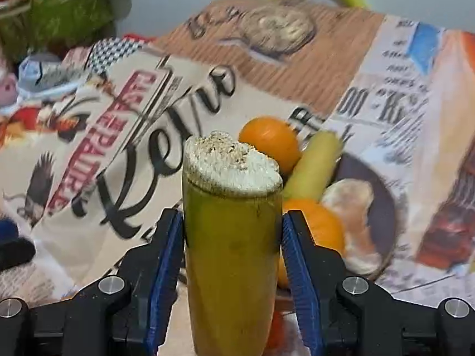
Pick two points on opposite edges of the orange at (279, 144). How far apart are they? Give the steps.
Real size ≈ 5.9 cm
Edges: (249, 121), (298, 159)
Size in pixels = √((298 - 249)² + (159 - 121)²) = 62 px
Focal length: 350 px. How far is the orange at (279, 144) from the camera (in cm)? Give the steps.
Depth = focal length · real size / size in pixels = 350 · 5.9 / 62 = 33.3 cm
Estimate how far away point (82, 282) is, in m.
0.277
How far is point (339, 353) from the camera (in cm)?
6.4
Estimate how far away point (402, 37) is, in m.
0.495
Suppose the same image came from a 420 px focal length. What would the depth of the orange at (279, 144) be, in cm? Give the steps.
Depth = focal length · real size / size in pixels = 420 · 5.9 / 62 = 40.0 cm
